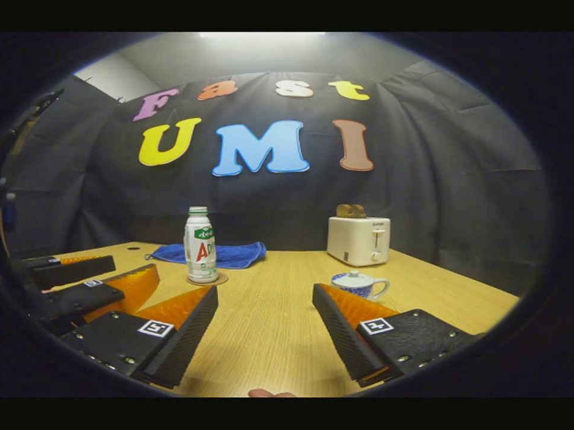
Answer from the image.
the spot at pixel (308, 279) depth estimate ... 38 centimeters
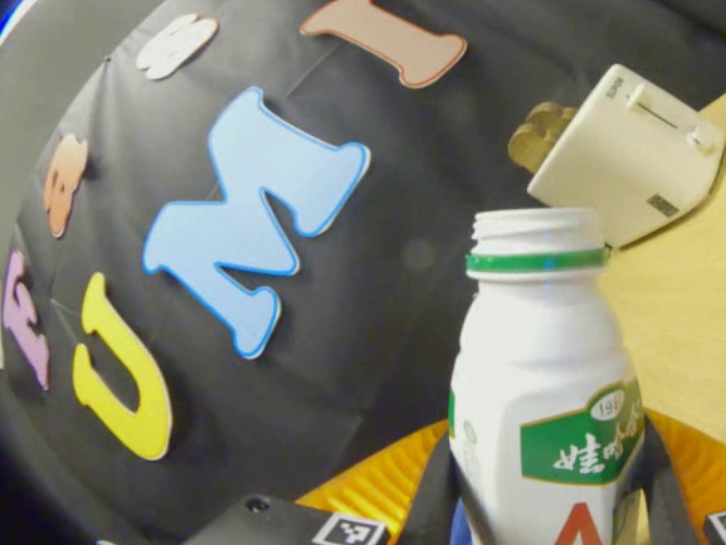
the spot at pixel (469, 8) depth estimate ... 61 centimeters
